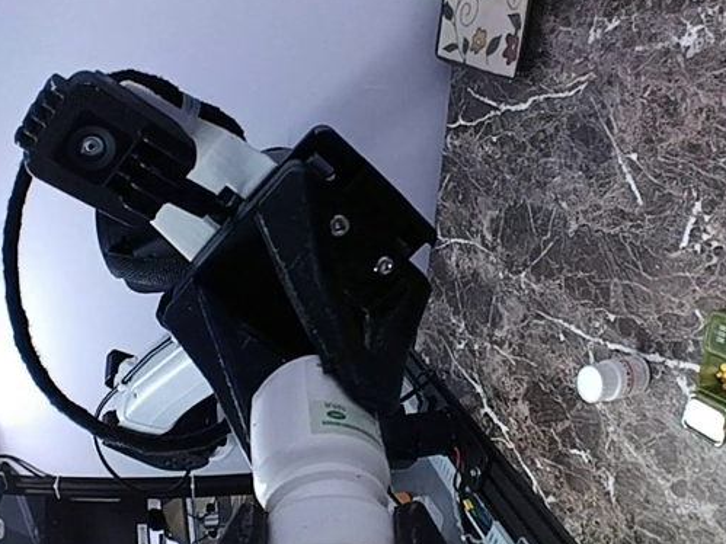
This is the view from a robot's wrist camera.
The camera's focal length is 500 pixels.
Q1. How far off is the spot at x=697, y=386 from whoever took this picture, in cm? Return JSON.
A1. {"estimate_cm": 29.3}

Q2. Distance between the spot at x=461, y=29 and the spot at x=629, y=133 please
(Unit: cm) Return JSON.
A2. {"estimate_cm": 31.8}

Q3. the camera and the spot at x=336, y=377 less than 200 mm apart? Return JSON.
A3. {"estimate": true}

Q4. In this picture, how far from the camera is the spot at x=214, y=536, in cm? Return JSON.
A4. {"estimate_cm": 98.6}

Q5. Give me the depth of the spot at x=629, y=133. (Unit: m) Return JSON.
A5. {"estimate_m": 0.375}

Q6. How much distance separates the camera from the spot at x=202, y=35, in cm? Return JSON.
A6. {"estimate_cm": 59.2}

